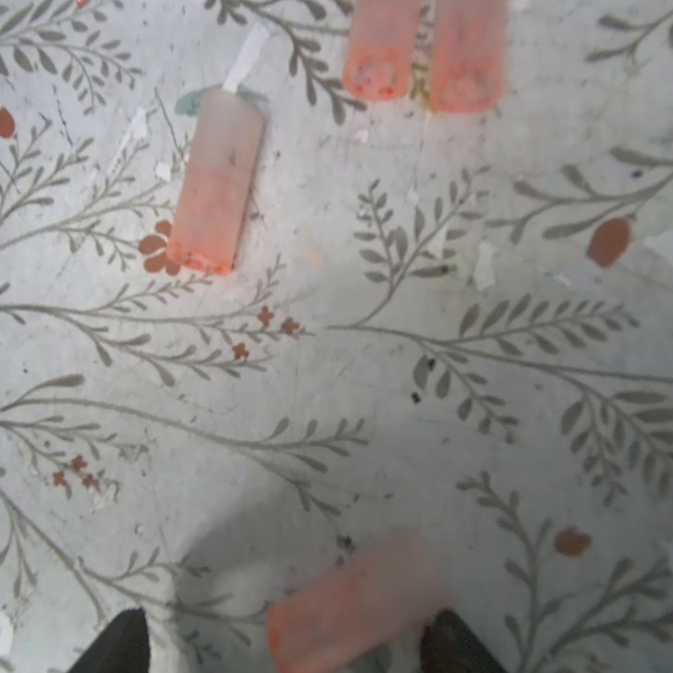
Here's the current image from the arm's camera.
<question>How far does the camera sit from the single cap seen at x=217, y=184?</question>
<answer>about 10.5 centimeters</answer>
<question>Could you estimate how far the pinkish pen cap seen at x=354, y=608 is from the camera?</question>
<answer>about 10.0 centimeters</answer>
<question>Along its longest axis, how long is the single cap seen at x=217, y=184?</question>
<answer>about 4.1 centimeters</answer>
<question>gripper aperture needed for the single cap seen at x=217, y=184?</question>
<answer>about 1.6 centimeters</answer>
<question>Checking: how far is the pinkish pen cap seen at x=354, y=608 from the single cap seen at x=217, y=184?</question>
<answer>about 9.4 centimeters</answer>
